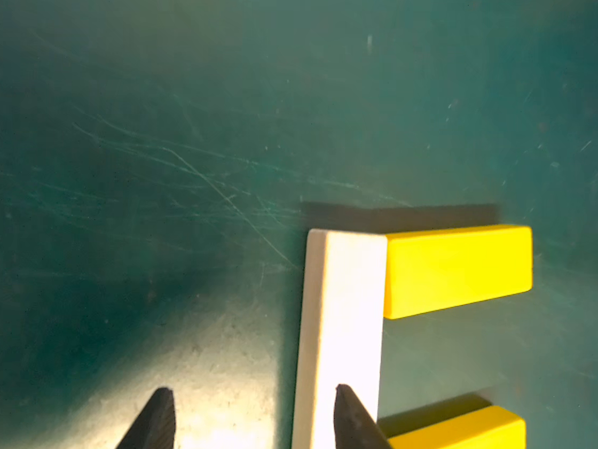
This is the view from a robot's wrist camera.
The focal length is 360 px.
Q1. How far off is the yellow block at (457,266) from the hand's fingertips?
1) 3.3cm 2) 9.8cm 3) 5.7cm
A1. 2) 9.8cm

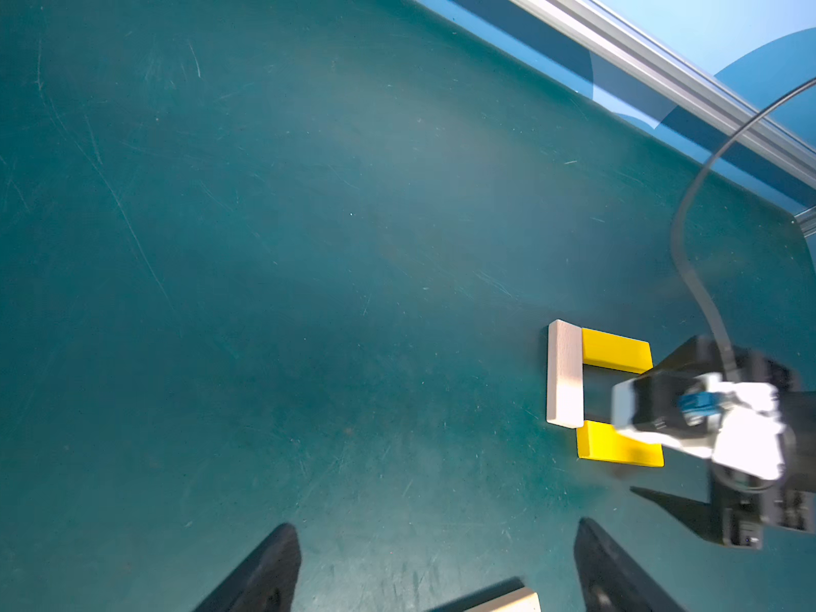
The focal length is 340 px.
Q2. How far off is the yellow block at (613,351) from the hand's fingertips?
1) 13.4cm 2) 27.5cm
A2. 2) 27.5cm

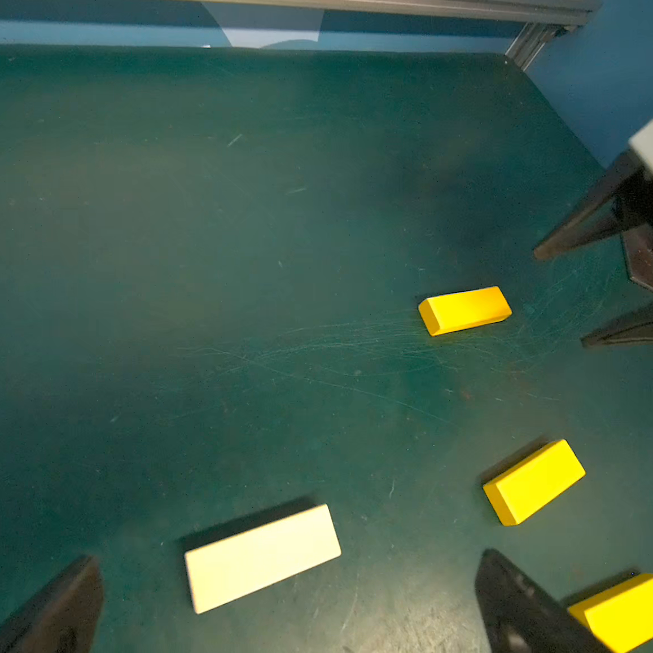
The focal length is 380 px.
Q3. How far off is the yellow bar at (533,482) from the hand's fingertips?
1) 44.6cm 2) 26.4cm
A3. 2) 26.4cm

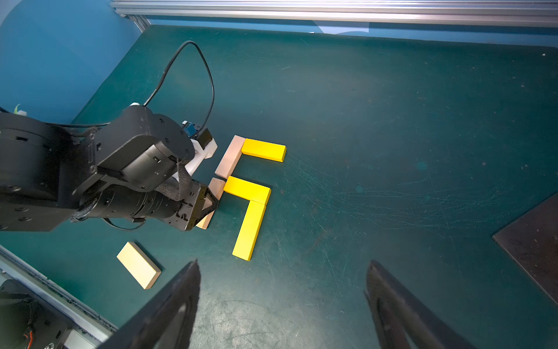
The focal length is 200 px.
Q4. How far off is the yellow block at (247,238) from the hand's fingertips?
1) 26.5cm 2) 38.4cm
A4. 1) 26.5cm

